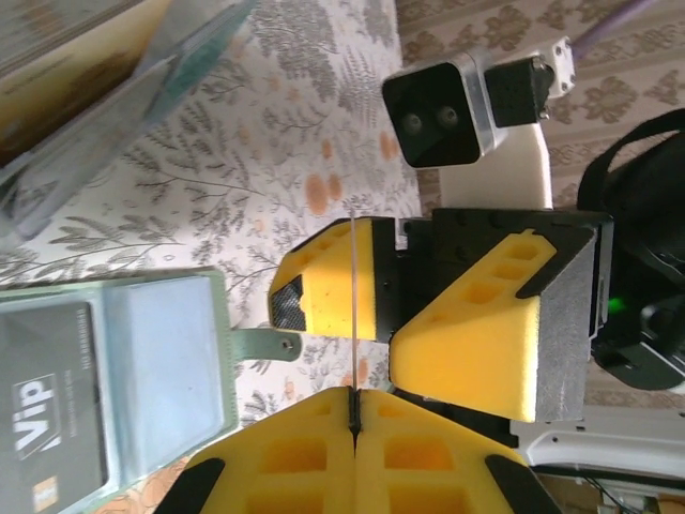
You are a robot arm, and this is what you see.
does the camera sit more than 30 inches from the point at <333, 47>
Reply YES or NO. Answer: NO
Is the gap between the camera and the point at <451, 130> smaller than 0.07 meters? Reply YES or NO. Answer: NO
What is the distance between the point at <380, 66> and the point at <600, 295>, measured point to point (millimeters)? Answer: About 520 millimeters, straight-line.
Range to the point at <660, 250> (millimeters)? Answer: 185 millimeters, roughly.
